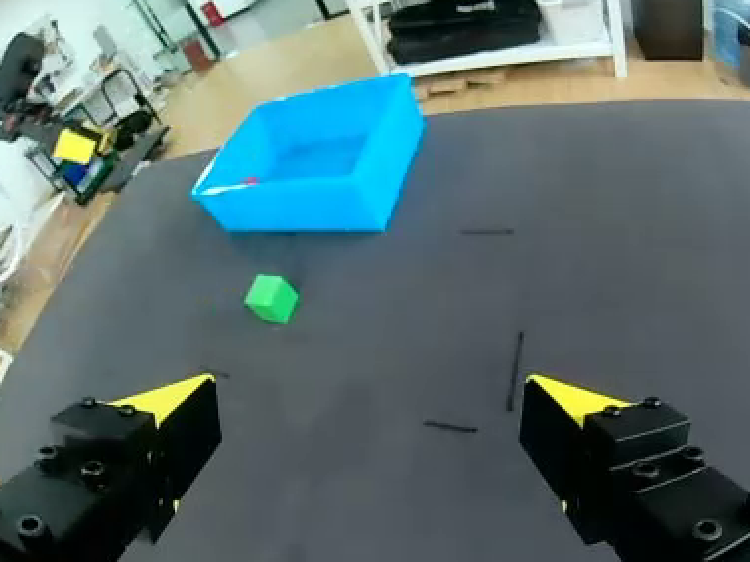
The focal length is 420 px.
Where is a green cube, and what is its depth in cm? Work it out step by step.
Position in the image: (272, 296)
Opposite edges: (250, 287), (295, 309)
Size in the image = √((295 − 250)² + (309 − 287)²) = 50 px
Actual size ≈ 4.5 cm
Distance = focal length × actual size / size in the image = 420 × 4.5 / 50 = 37.8 cm
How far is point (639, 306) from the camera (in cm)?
24.8
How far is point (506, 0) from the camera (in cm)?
165.4
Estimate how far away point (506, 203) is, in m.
0.357
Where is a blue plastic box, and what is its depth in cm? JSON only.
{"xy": [316, 161], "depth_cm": 51.0}
